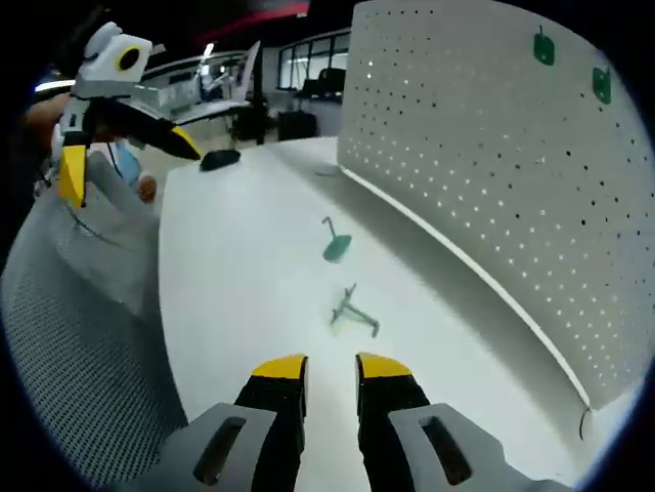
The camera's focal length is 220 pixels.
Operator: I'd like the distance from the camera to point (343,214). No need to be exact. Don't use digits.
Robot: thirty-one centimetres
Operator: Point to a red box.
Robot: not found
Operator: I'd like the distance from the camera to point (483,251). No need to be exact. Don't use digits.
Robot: twenty-four centimetres
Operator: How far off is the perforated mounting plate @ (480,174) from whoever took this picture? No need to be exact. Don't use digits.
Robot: twenty centimetres
